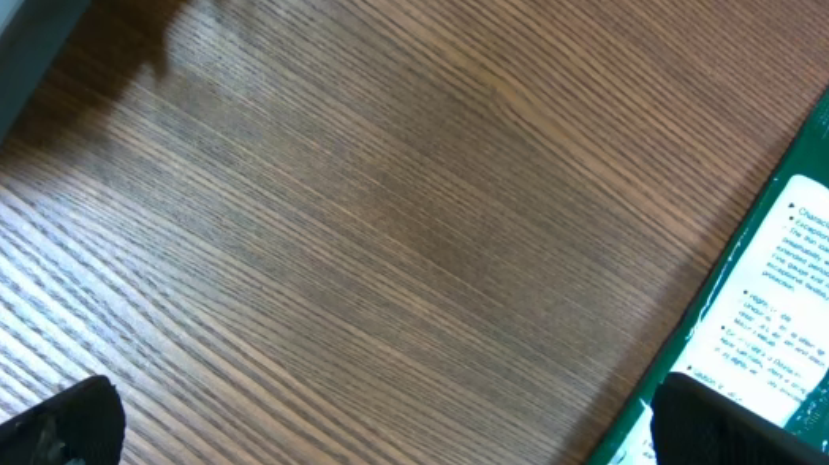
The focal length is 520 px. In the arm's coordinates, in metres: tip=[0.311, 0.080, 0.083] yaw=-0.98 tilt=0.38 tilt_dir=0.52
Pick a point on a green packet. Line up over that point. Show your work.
Green packet: pixel (780, 339)
Where the gripper would land: (381, 295)
Gap right in the picture ≈ 0.144 m
Gap up in the picture ≈ -0.012 m
Picture right, in the arm's axes = (cos(yaw), sin(yaw)) = (cos(-0.98), sin(-0.98)) = (0.557, -0.830)
Picture up, in the arm's axes = (-sin(yaw), cos(yaw)) = (0.830, 0.557)
Move = gap right × picture right + gap up × picture up = 0.144 × (0.557, -0.830) + (-0.012) × (0.830, 0.557) = (0.070, -0.126) m
New position = tip + move = (0.311, 0.080) + (0.070, -0.126) = (0.381, -0.046) m
Length of the move = √(0.070² + (-0.126)²) = 0.144 m
Lined up before moving (within 0.02 m)? 0.144 ≥ 0.02, so no
